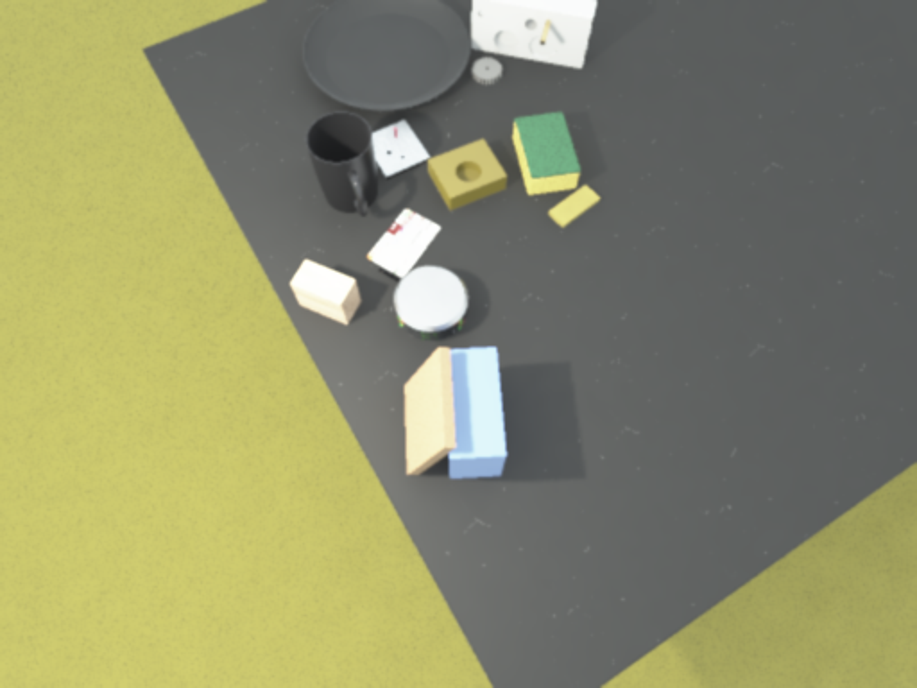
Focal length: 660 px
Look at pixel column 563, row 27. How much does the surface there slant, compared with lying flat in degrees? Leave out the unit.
90
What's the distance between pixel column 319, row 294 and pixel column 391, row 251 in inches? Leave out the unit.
4.9
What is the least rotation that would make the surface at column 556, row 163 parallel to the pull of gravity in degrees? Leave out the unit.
88
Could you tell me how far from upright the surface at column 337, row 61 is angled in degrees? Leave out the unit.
90
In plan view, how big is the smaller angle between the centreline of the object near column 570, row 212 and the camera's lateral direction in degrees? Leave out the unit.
40
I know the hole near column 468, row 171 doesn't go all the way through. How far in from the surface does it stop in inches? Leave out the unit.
0.6
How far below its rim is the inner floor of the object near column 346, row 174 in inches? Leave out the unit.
3.7
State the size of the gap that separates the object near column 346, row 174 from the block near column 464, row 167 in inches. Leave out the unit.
2.6
